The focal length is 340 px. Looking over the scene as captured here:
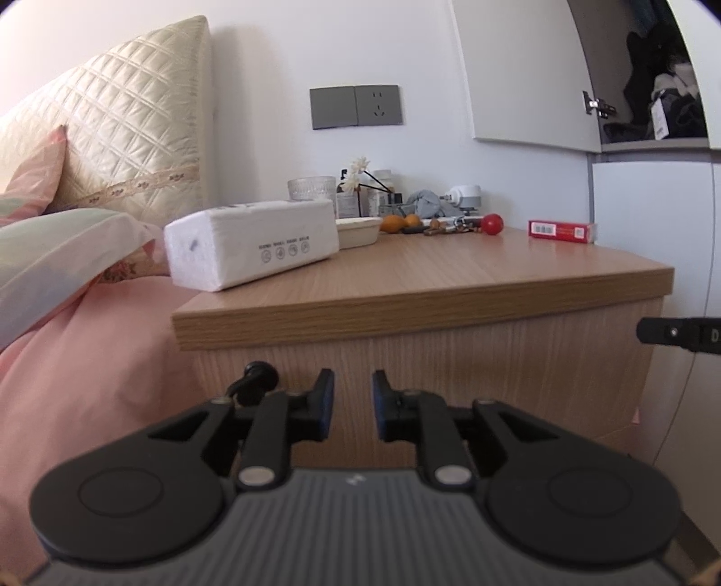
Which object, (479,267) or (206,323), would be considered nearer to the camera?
(206,323)

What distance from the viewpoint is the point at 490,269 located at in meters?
0.22

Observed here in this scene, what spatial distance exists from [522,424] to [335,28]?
0.72 m

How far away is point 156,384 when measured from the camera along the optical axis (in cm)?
25.9

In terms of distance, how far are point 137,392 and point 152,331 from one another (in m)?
0.08

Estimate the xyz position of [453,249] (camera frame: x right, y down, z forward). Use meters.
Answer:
(0.094, -0.049, 0.316)

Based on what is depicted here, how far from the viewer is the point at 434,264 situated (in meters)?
0.25

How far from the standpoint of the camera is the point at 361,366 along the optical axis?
206mm

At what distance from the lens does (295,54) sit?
0.52m

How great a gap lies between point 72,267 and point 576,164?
0.92 m

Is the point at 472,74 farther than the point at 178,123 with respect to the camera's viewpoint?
Yes

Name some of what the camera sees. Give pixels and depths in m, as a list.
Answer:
- red box (561, 231): 0.343 m
- black knob (259, 377): 0.194 m
- wooden nightstand (451, 275): 0.215 m
- red ball (492, 224): 0.412 m
- quilted headboard (135, 113): 0.398 m
- white tissue pack (253, 244): 0.235 m

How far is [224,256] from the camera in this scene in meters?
0.21

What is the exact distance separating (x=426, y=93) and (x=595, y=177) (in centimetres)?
44.5

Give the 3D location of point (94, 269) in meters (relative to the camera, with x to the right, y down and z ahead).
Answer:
(-0.260, -0.030, 0.253)

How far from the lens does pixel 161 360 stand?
280mm

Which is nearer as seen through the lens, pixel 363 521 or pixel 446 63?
pixel 363 521

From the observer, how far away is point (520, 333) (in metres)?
0.21
